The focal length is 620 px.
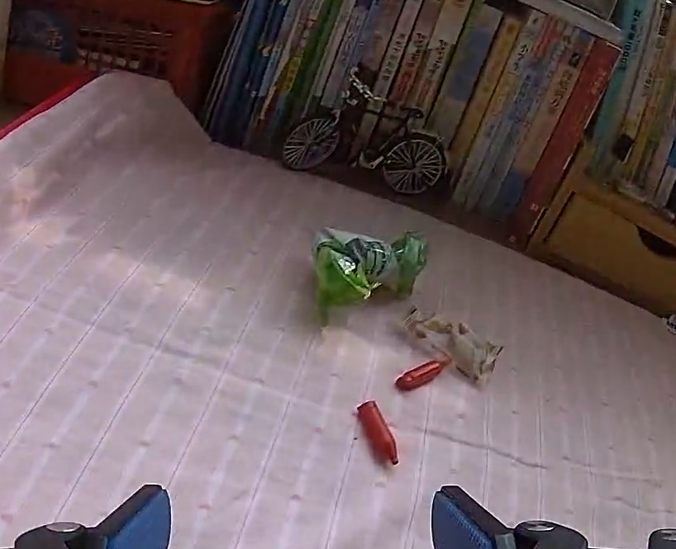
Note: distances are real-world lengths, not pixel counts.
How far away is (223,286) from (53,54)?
0.346 meters

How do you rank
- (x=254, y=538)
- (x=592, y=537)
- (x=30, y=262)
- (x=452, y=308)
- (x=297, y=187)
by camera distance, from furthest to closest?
(x=297, y=187) → (x=452, y=308) → (x=30, y=262) → (x=592, y=537) → (x=254, y=538)

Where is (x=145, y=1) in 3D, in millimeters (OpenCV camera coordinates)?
(-173, -259, 515)

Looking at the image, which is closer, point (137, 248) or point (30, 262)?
point (30, 262)

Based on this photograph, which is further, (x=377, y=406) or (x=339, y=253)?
(x=339, y=253)

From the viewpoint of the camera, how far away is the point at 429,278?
52.7 cm

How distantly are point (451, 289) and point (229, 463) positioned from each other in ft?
0.888

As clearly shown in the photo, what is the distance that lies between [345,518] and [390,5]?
461 millimetres

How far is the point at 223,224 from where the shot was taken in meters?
0.497

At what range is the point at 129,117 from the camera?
52.9 centimetres

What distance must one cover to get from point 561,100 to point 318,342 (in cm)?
36.5

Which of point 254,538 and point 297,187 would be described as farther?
point 297,187

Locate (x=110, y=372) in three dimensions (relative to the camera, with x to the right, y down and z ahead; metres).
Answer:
(-0.135, 0.057, 0.346)

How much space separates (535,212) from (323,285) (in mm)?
305

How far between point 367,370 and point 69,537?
1.092 feet

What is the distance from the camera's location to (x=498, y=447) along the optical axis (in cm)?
39.7

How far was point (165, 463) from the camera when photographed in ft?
1.023

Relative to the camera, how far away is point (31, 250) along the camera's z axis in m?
0.403

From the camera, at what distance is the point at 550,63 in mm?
566

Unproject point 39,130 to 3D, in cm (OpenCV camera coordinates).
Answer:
(-23.7, -12.2, 44.8)

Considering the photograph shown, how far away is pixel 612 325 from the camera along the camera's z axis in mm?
574

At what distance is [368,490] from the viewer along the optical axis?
338 mm

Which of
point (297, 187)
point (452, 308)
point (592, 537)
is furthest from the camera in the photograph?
point (297, 187)
